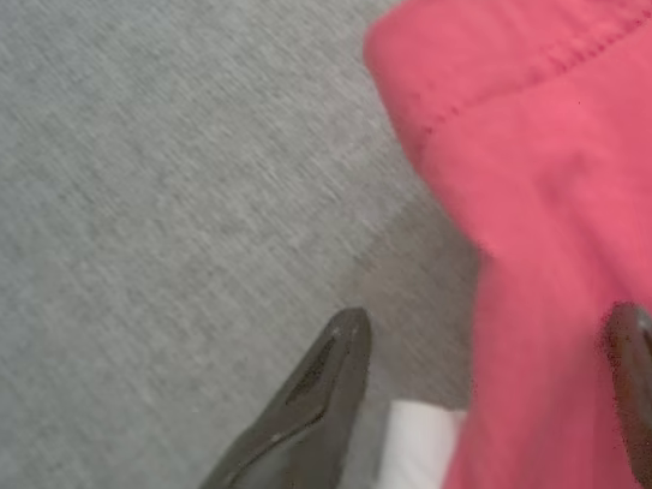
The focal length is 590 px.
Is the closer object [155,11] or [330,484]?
[330,484]

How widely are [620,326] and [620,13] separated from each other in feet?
0.217

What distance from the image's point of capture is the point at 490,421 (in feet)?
0.277

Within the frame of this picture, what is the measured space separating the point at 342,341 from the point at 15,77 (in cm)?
9.0

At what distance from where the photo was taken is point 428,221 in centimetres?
10.9

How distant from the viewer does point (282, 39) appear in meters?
0.133

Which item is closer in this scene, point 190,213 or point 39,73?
point 190,213

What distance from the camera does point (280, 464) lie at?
7.5 cm

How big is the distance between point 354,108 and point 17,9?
7.8cm

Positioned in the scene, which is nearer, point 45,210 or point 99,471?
point 99,471

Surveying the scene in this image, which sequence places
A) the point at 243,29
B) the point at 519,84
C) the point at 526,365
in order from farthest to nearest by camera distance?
the point at 243,29 → the point at 519,84 → the point at 526,365

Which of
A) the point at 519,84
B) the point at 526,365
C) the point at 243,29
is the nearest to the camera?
the point at 526,365

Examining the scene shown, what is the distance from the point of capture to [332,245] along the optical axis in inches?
4.30

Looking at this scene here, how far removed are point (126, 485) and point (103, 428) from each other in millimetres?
10

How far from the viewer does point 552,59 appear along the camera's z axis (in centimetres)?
11.1

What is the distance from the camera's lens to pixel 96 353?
0.355 feet

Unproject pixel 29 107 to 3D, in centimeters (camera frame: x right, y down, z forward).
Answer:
(-5.6, -2.6, 13.3)

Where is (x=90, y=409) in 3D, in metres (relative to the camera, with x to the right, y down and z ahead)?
(-0.037, 0.026, 0.105)

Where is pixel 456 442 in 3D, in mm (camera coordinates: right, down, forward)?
(19, 30, 87)

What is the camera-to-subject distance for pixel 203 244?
11.4 centimetres

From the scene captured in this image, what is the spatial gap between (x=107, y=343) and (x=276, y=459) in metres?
0.045

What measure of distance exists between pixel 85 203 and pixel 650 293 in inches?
4.04

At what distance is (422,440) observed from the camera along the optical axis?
0.289 feet
